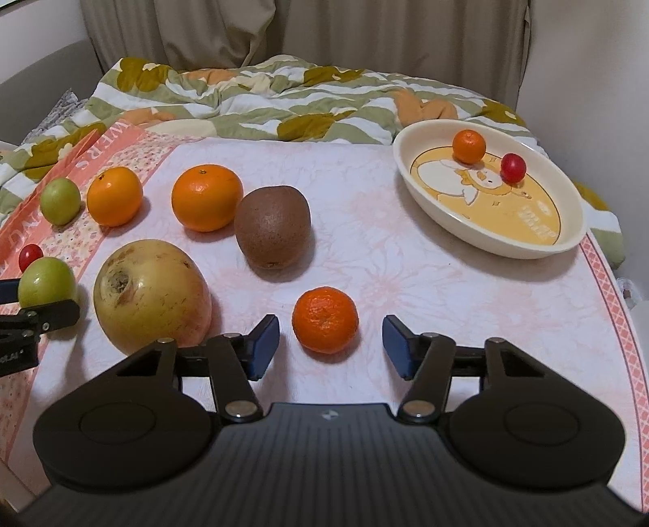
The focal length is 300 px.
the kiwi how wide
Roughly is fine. From the image, the width of the kiwi is estimated at 2 inches.
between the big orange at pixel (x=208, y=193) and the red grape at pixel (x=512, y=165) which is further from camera Of the big orange at pixel (x=208, y=193) and the red grape at pixel (x=512, y=165), the more distant from the viewpoint is the red grape.
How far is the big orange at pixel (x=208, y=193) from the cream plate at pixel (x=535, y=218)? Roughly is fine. Going straight from the big orange at pixel (x=208, y=193) to the cream plate at pixel (x=535, y=218) covers 11 inches.
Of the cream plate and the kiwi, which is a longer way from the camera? Depth comparison of the cream plate and the kiwi: the farther is the cream plate.
